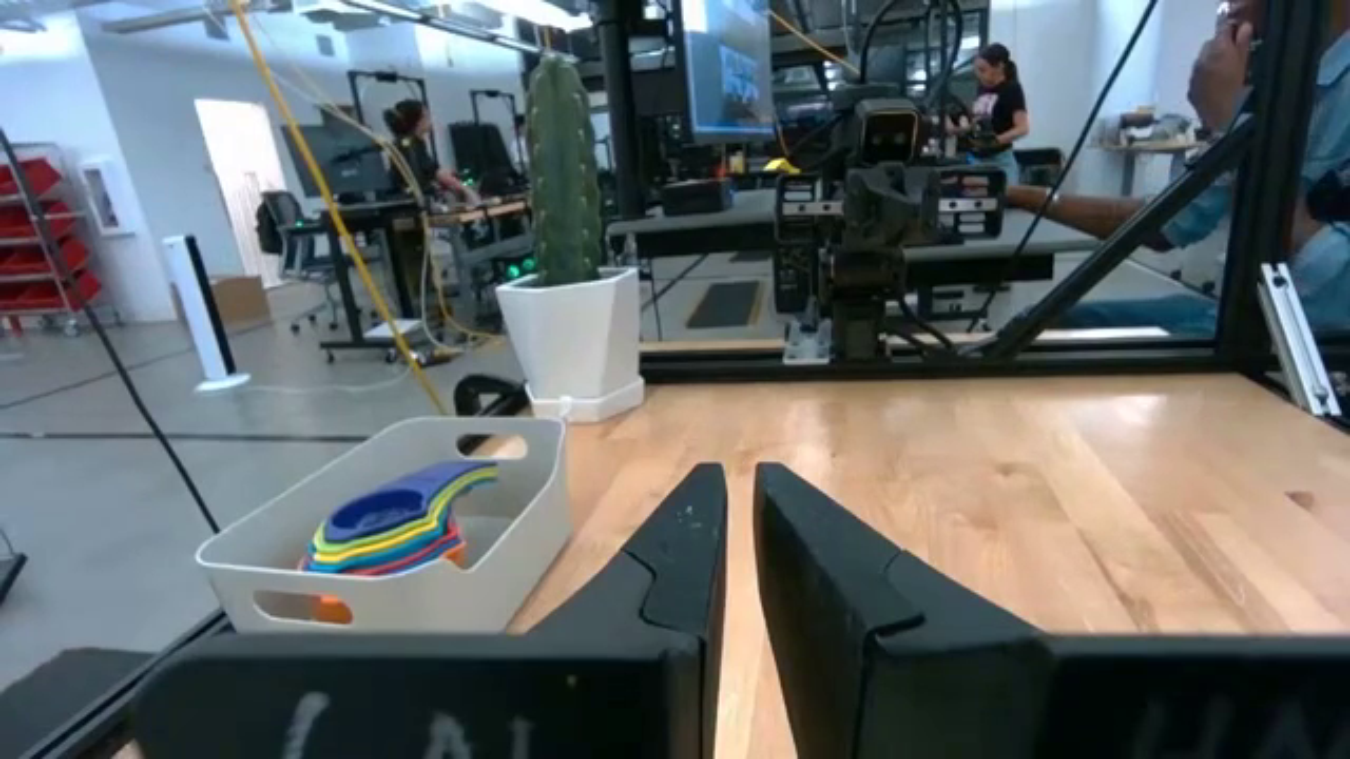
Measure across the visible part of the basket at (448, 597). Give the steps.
Physical span ≈ 19.0 cm
Edges: (233, 524), (570, 524)
Apparent span = 570 - 233 = 337 px
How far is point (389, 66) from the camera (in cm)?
535.4
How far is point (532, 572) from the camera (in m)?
0.410
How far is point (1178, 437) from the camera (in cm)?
53.2
